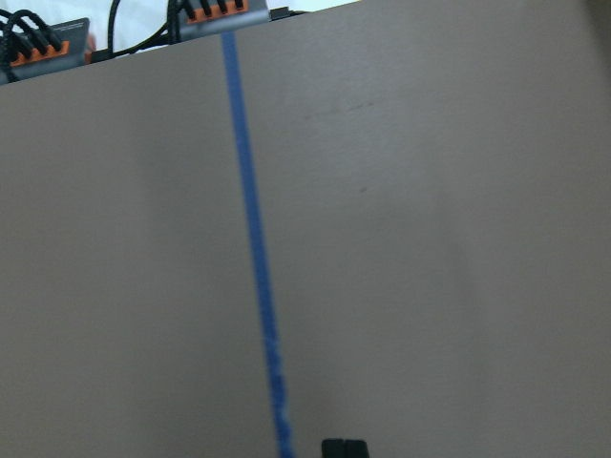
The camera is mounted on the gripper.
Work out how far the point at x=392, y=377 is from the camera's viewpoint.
approximately 27.6 centimetres
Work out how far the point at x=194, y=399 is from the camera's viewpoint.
approximately 28.3 centimetres
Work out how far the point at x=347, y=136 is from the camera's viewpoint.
approximately 30.4 centimetres
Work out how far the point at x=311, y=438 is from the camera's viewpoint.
approximately 27.4 centimetres
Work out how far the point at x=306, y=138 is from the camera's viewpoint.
approximately 30.6 centimetres
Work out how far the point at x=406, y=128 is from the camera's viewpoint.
approximately 30.2 centimetres
